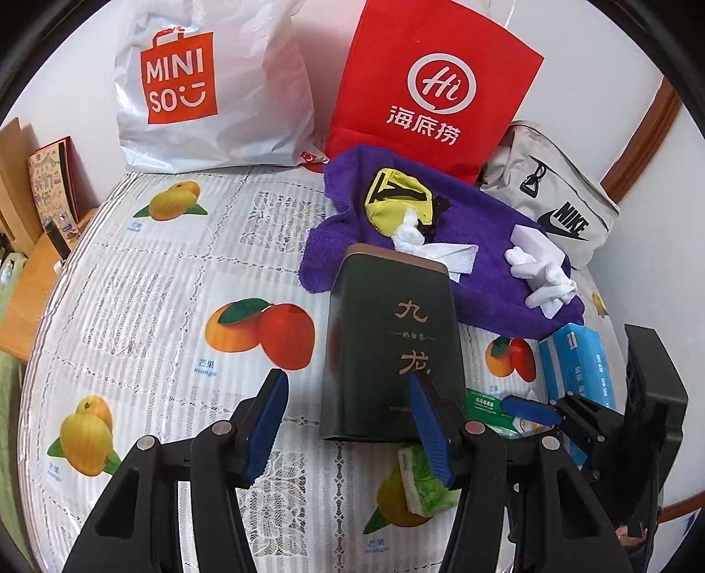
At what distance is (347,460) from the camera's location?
0.16 metres

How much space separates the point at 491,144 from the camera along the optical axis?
28.5 cm

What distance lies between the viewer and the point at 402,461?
165mm

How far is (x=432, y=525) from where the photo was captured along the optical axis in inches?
5.70

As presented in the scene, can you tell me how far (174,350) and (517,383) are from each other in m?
0.31

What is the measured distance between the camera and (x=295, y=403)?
174 millimetres

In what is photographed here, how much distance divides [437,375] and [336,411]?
0.06 m

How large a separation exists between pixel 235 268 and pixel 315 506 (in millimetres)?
191

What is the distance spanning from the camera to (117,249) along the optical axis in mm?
186

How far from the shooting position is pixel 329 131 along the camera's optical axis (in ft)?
1.01

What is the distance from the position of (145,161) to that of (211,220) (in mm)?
149

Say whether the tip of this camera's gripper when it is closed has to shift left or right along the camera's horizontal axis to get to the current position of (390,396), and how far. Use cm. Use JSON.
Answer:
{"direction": "right", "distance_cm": 2.1}

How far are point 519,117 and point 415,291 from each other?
0.48 meters

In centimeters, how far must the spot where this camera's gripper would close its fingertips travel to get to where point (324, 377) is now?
4.4

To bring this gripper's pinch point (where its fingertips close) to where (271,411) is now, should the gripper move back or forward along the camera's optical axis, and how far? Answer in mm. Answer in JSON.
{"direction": "back", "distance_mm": 38}

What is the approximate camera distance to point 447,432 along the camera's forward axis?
7.5cm

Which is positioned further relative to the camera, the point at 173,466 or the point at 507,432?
the point at 507,432

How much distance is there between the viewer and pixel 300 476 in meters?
0.15

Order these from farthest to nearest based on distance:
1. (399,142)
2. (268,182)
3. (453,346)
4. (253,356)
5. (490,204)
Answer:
(490,204) → (399,142) → (268,182) → (253,356) → (453,346)

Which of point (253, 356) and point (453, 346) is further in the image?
point (253, 356)

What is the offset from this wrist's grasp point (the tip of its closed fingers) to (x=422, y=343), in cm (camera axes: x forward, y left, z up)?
(1.8, -4.2, 1.4)

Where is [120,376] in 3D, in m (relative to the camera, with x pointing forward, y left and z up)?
(0.141, 0.167, -0.051)

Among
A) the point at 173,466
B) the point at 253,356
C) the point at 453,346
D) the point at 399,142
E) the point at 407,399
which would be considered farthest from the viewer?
the point at 399,142

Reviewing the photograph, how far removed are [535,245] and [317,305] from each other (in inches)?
11.90

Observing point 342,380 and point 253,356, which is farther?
point 253,356

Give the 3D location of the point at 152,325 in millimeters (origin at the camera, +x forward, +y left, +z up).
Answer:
(168, 150, -14)

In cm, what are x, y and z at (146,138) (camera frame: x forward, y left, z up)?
(19.0, 22.2, 18.4)
